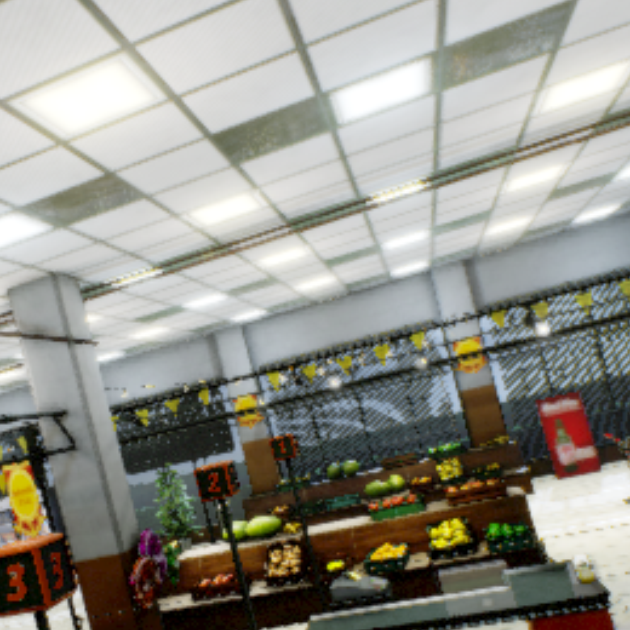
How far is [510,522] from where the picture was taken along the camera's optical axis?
10.4m

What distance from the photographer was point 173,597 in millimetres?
10730

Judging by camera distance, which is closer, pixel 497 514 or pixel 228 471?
pixel 228 471

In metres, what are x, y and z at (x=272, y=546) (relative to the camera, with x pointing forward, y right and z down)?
(10.72, -0.63, 3.32)

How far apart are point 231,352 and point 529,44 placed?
12.8 m

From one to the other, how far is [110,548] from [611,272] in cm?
1287

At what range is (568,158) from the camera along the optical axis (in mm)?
11123

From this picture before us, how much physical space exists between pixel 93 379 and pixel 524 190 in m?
6.89

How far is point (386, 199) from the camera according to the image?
30.6 feet

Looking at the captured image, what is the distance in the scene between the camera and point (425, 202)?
441 inches

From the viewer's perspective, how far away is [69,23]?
13.8 ft

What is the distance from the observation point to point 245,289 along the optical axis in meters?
14.0

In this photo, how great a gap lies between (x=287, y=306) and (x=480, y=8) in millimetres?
12350

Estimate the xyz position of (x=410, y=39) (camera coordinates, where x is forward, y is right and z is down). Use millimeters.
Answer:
(5875, 573, -1816)

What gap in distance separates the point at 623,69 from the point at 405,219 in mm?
4239

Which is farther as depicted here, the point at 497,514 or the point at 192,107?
the point at 497,514

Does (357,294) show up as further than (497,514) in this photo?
Yes

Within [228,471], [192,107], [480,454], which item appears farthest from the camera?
[480,454]

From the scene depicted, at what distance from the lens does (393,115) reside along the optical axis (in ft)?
23.9

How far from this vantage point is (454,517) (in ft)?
34.6

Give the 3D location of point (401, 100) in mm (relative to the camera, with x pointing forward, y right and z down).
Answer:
(7001, 621, -1698)

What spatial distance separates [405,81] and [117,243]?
11.9 feet

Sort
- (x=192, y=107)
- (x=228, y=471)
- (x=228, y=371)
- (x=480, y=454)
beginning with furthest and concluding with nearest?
(x=228, y=371) → (x=480, y=454) → (x=192, y=107) → (x=228, y=471)
